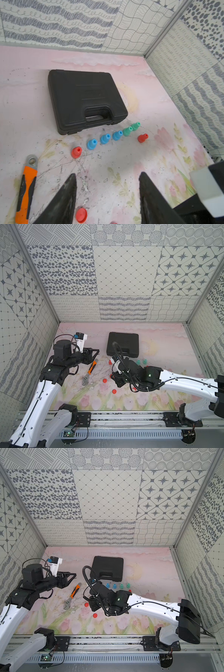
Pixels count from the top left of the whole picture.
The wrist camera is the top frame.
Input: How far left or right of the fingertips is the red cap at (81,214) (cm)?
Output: 6.3 cm left.
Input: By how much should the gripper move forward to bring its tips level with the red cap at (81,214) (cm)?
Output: Roughly 9.6 cm.
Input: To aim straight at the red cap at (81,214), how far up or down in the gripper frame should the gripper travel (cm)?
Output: 25.2 cm down.
